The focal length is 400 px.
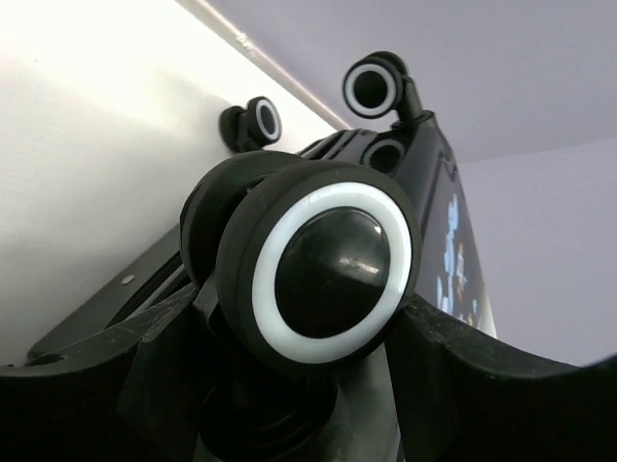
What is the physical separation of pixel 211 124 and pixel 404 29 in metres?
0.264

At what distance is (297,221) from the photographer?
0.098m

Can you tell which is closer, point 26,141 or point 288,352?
point 288,352

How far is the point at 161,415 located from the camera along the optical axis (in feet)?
0.309

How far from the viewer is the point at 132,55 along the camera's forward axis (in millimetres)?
369

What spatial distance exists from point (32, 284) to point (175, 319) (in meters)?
0.240

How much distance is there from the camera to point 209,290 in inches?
4.76

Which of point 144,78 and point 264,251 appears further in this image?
point 144,78

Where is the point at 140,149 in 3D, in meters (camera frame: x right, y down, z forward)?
(-0.153, -0.074, 0.367)

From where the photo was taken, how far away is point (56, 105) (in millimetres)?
308

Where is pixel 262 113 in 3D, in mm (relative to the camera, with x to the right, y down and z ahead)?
(-51, -131, 449)

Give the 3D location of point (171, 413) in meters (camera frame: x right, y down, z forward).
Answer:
(-0.034, 0.046, 0.100)

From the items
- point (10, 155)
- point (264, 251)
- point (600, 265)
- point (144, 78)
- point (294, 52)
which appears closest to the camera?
point (264, 251)

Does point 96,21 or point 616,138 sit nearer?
point 96,21

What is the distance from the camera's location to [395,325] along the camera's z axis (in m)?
0.119

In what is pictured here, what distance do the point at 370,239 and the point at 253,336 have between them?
0.039 metres

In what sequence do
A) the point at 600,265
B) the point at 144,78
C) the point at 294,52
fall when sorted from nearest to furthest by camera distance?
1. the point at 144,78
2. the point at 294,52
3. the point at 600,265

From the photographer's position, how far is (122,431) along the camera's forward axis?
76mm

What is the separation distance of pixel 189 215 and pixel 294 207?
0.051 m

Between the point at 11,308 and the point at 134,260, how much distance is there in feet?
0.316

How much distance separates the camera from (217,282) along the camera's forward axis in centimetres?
10.1

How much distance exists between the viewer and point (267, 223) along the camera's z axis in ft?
0.313
